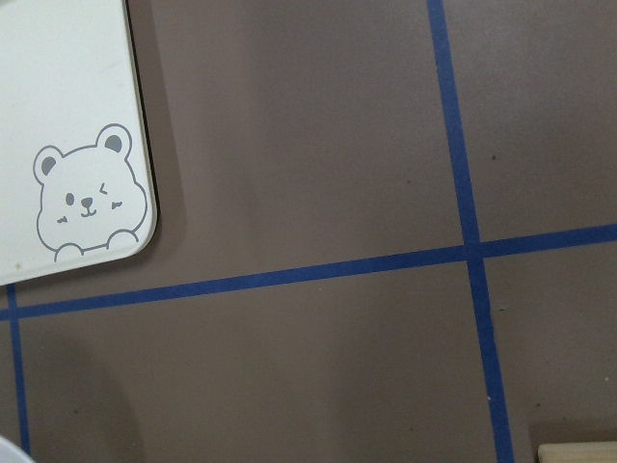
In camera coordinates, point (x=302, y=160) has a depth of 0.323 m.
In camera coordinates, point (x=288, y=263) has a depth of 0.324 m.
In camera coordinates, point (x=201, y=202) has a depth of 0.347 m.
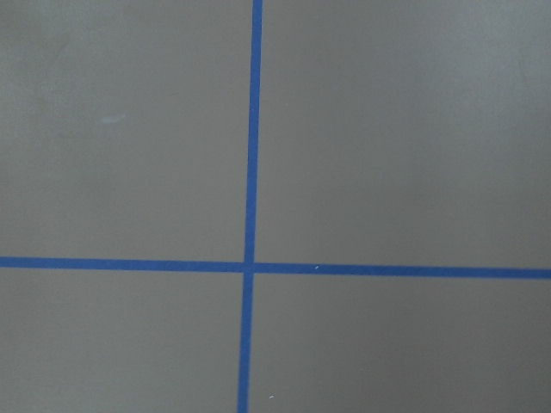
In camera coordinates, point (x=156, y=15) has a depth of 0.406 m.
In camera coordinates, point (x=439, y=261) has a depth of 0.409 m.
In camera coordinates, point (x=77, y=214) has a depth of 0.380 m.
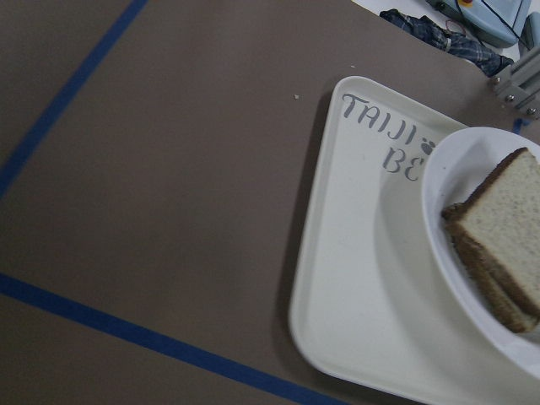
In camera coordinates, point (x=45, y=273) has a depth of 0.241 m.
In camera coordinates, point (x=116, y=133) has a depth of 0.298 m.
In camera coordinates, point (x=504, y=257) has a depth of 0.301 m.
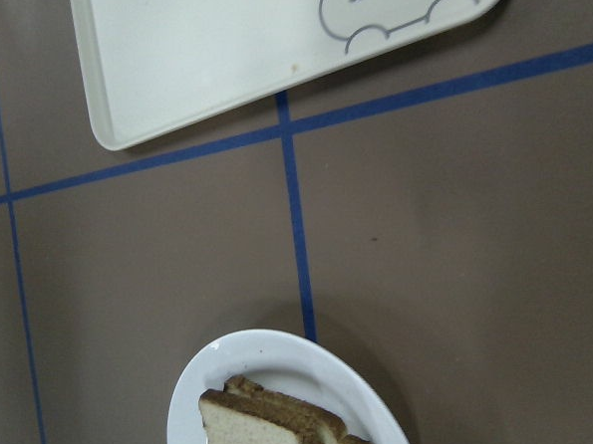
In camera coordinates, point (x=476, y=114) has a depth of 0.280 m.
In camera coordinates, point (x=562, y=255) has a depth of 0.263 m.
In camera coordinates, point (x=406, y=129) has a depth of 0.303 m.
